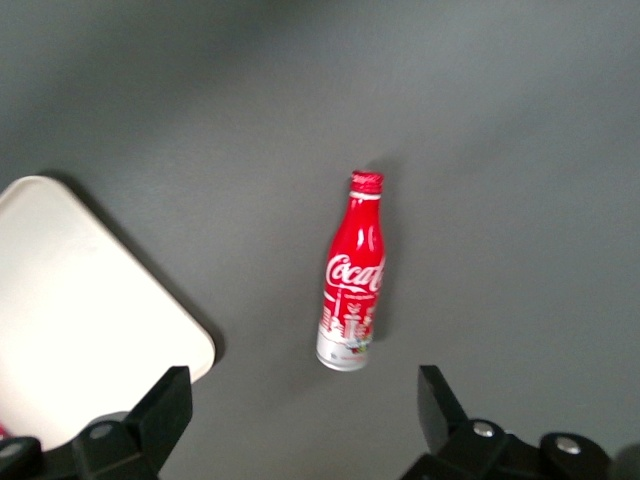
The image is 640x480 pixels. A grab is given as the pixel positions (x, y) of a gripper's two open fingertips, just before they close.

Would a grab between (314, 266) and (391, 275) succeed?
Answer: Yes

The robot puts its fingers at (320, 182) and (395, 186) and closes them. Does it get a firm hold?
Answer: No

